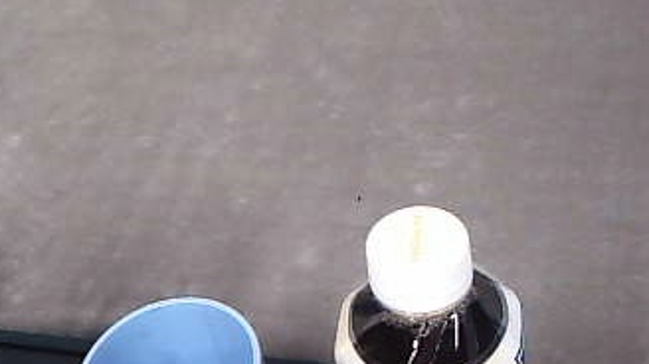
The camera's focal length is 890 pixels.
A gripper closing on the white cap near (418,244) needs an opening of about thirty millimetres.
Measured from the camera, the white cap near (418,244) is two hundred sixty-four millimetres away.
